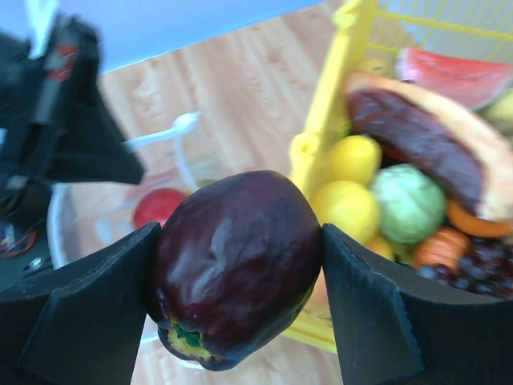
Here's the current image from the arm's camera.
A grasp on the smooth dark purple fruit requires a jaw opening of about 7.8 cm.
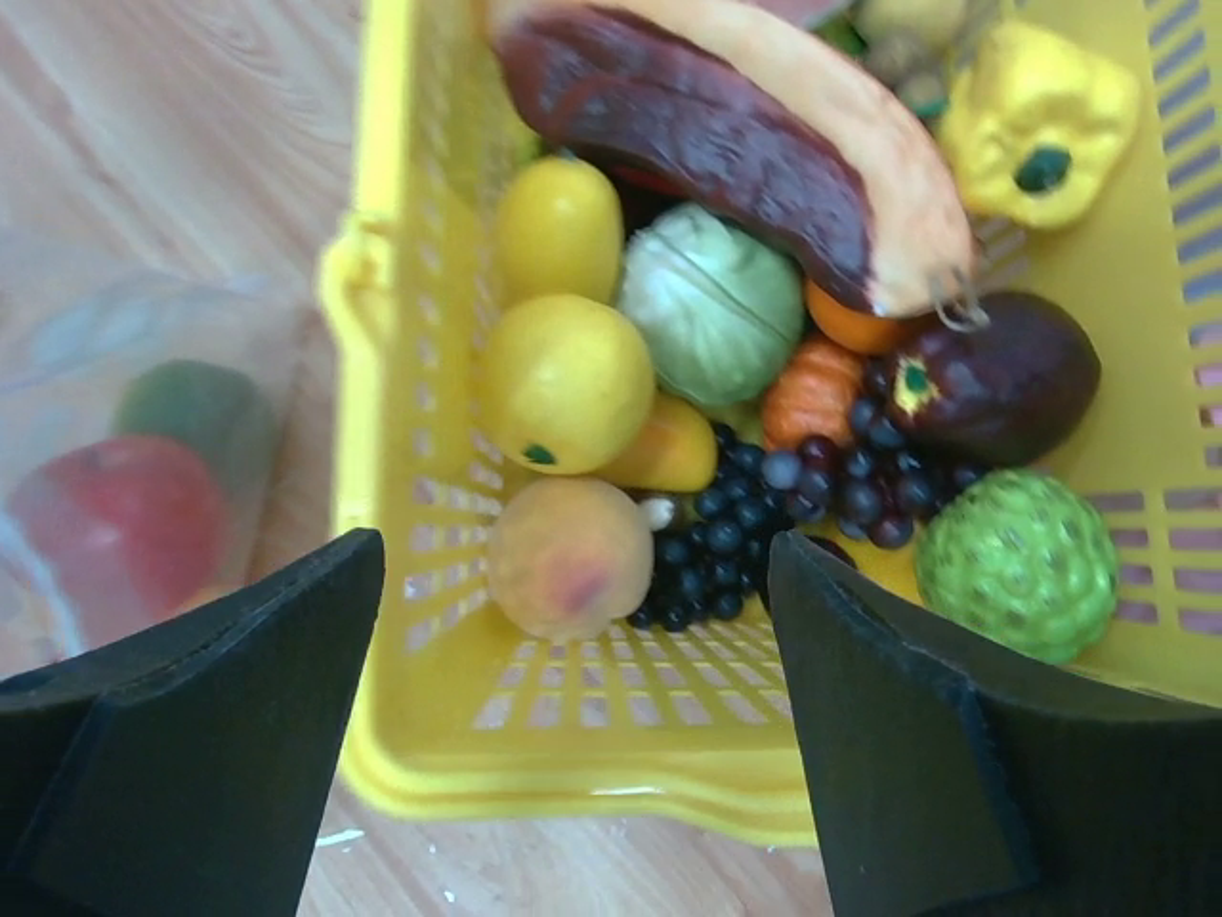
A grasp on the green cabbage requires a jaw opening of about 9.2 cm.
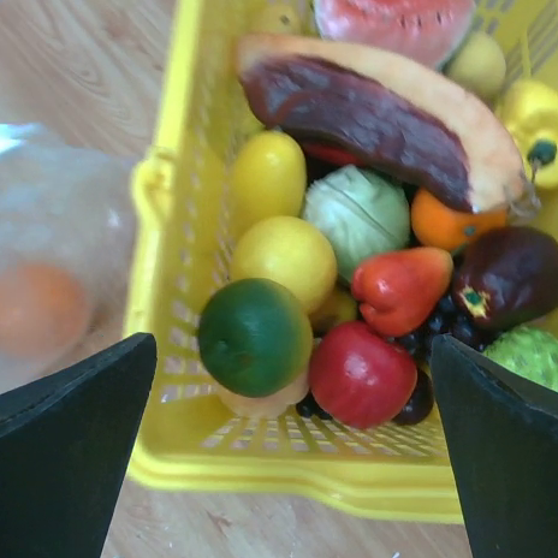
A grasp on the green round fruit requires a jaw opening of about 7.1 cm.
